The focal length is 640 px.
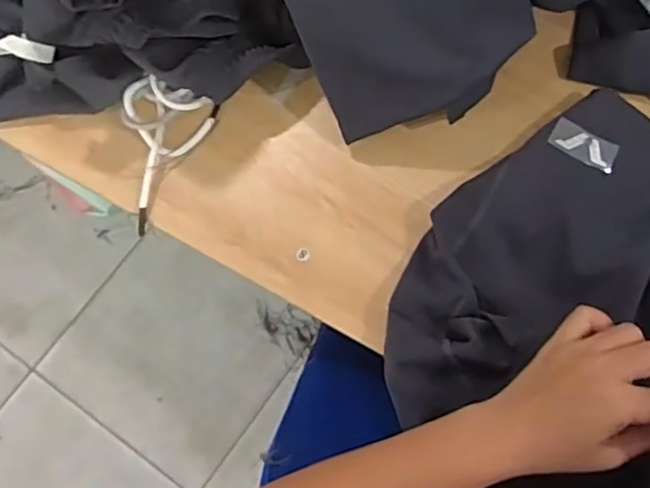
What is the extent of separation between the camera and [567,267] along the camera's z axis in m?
0.484

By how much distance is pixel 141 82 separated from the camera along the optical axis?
55.4 centimetres

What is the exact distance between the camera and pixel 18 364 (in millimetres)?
1333

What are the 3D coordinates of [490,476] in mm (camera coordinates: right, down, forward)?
(104, 145, 392)

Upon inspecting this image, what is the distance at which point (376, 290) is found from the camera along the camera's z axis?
20.50 inches

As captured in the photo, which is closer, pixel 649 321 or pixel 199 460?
pixel 649 321

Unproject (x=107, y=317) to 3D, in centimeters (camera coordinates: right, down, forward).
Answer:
(-41.4, 14.1, 131.4)

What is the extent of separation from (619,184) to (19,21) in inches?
18.16

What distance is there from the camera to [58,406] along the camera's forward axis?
4.228 ft

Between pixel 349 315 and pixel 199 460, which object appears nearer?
pixel 349 315

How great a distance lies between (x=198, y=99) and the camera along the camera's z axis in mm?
561

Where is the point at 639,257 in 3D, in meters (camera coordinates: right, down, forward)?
(0.241, 0.010, 0.459)

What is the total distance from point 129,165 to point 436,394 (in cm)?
31.9

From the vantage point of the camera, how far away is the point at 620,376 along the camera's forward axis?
0.375 metres

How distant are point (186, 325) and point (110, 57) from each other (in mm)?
824

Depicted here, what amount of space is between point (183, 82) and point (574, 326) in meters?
0.352

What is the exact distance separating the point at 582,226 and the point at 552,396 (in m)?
0.152

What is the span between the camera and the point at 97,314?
4.322 feet

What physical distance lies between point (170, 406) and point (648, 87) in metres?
1.049

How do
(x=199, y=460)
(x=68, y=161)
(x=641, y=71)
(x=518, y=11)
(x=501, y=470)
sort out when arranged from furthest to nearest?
(x=199, y=460)
(x=68, y=161)
(x=641, y=71)
(x=518, y=11)
(x=501, y=470)

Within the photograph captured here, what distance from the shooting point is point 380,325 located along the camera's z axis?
20.26 inches

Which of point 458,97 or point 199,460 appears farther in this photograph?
point 199,460

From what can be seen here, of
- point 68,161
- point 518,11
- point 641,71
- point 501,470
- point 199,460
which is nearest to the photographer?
point 501,470
